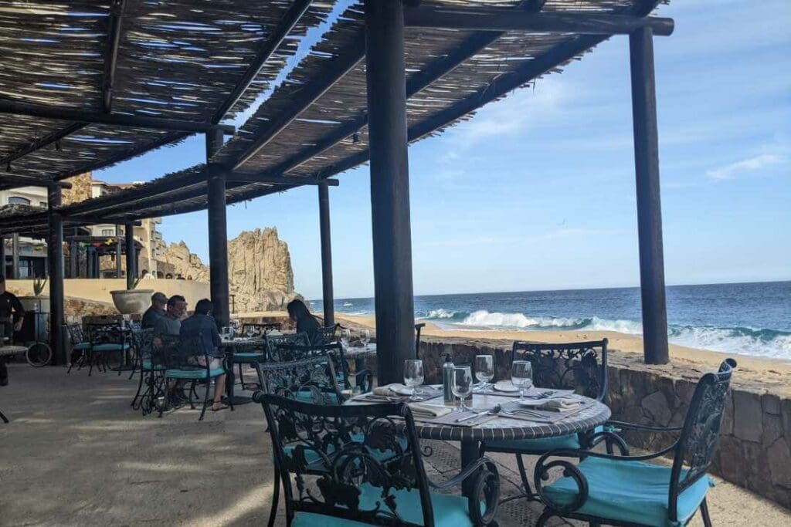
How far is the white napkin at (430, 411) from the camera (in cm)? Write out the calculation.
Edge pixels: (408, 406), (451, 410)
Actual span: about 16.7 cm
Apparent span = sqrt((451 - 408)^2 + (410 - 406)^2) = 43 px
Focal length: about 580 px
Depth = focal length * actual span / apparent span = 580 * 16.7 / 43 = 225.3 cm
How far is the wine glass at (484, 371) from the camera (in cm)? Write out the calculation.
Edge pixels: (483, 354), (485, 388)
Actual span: about 15.2 cm
Apparent span = sqrt((485 - 483)^2 + (388 - 354)^2) = 34 px
Depth = focal length * actual span / apparent span = 580 * 15.2 / 34 = 259.3 cm
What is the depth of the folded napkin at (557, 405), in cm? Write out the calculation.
Edge pixels: (537, 404), (582, 404)
Actual span: about 17.5 cm
Apparent span = 582 - 537 = 45 px
Depth = focal length * actual span / apparent span = 580 * 17.5 / 45 = 225.6 cm
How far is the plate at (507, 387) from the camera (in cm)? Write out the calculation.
Edge pixels: (493, 388), (517, 388)
Actual span: about 11.8 cm
Apparent span = 517 - 493 = 24 px
Depth = focal length * actual span / apparent span = 580 * 11.8 / 24 = 285.2 cm
